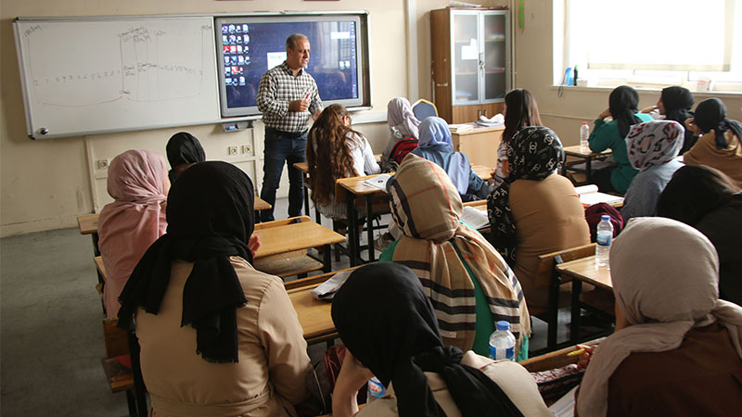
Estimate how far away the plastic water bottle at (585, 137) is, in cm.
621.5
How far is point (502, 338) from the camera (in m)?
1.963
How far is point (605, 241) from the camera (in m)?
2.791
